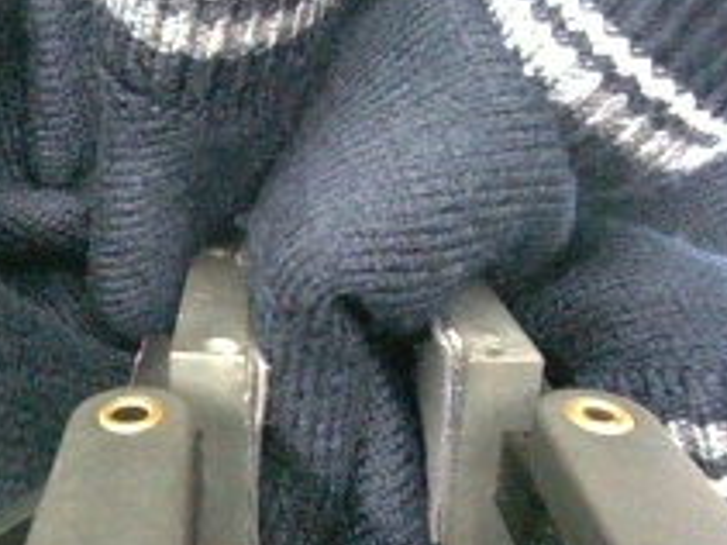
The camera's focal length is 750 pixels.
Query: What distance is pixel (422, 263) from the camera at?
a: 17 mm b: 37 mm c: 81 mm
Result: c
Query: What distance is pixel (422, 112) from the camera at?
a: 38 mm b: 84 mm
Result: b
Query: Please report the distance between the lens and pixel (721, 301).
a: 60 mm b: 96 mm
Result: b
Query: What distance separates pixel (94, 225) from pixel (649, 1)?
a: 147 mm b: 310 mm c: 70 mm
Result: c
Query: Camera distance of pixel (94, 225)?
a: 52 mm b: 95 mm c: 175 mm d: 322 mm
Result: b
Query: Find the distance between pixel (397, 343) and pixel (721, 301).
a: 27 mm b: 39 mm
Result: b
Query: Distance of pixel (422, 263) relative to pixel (459, 50)?
a: 12 mm b: 25 mm
Result: b
